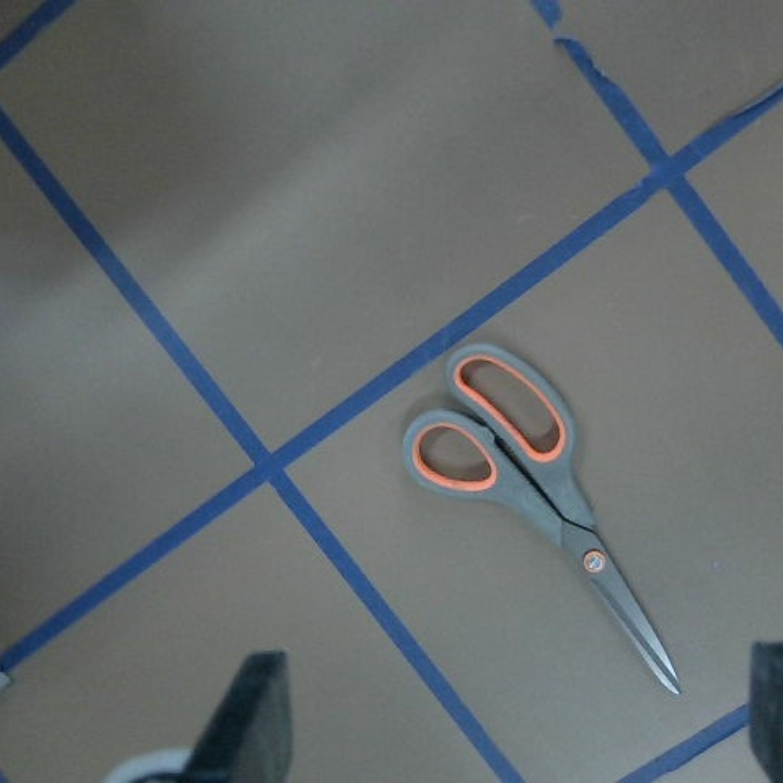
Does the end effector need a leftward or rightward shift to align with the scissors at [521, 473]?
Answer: Easy: right.
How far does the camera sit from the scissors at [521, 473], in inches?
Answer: Approximately 14.3 inches.
